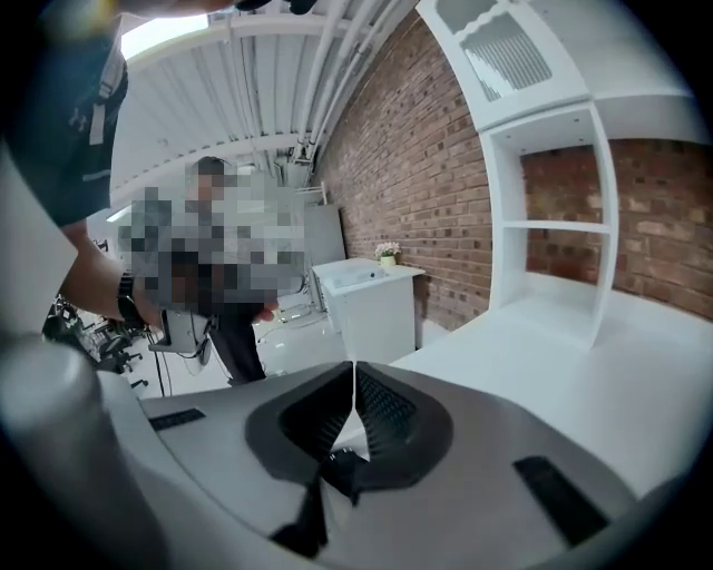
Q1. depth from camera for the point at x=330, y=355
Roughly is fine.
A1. 1.5 meters.

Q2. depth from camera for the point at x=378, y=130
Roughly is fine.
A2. 1.0 meters.

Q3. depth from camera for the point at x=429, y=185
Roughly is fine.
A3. 0.8 meters.

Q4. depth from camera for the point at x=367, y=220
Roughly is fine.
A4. 1.6 meters.

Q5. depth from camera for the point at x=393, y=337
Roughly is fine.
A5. 1.1 meters.

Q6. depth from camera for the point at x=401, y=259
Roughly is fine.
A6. 1.3 meters.

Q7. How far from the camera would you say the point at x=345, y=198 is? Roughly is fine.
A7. 2.0 meters.

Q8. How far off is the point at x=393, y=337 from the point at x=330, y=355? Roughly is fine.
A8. 0.8 meters.

